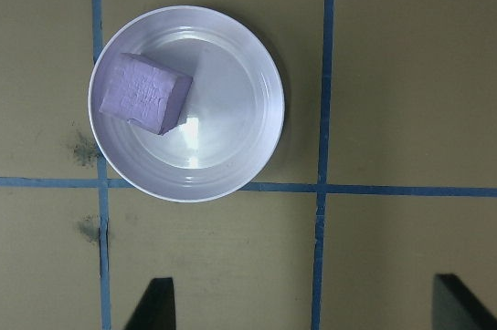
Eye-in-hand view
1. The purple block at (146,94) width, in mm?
73 mm
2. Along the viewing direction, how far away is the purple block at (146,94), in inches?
15.4 in
